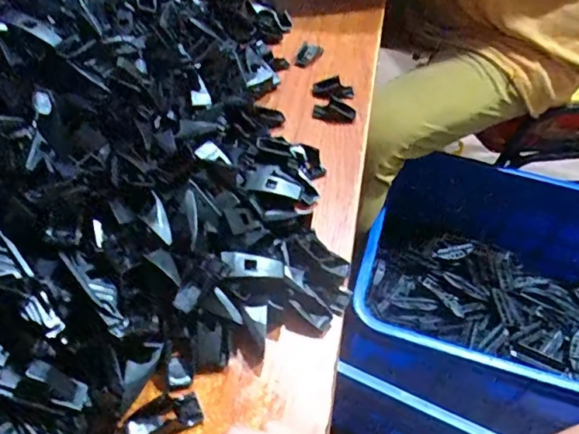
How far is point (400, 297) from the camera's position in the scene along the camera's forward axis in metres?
0.800

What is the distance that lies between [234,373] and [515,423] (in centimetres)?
54.3

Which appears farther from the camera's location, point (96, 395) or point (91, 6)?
point (91, 6)

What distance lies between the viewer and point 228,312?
1.060ft

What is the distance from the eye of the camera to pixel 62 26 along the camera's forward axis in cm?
39.1

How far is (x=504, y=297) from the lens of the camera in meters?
0.796

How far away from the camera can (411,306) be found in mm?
781

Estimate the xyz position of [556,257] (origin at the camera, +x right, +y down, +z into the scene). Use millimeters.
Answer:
(522, 80, 1024)

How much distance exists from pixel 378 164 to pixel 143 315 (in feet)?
1.592

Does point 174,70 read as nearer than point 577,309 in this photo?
Yes

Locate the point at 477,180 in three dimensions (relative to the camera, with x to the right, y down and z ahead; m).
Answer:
(0.341, -0.065, 0.950)

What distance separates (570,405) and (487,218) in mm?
396

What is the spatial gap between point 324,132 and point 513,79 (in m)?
0.449

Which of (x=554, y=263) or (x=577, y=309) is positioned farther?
(x=554, y=263)

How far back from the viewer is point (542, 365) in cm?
73.3

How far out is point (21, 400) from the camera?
0.259 meters

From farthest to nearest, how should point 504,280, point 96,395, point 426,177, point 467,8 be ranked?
1. point 426,177
2. point 504,280
3. point 467,8
4. point 96,395

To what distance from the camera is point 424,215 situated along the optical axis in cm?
99.6

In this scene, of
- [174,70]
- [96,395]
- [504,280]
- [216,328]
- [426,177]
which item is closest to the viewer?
[96,395]

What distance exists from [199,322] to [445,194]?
746 millimetres

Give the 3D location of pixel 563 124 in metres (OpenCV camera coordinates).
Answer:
(0.517, -0.175, 0.988)

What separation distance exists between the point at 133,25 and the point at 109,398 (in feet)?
1.075

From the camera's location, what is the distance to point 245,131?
451 millimetres
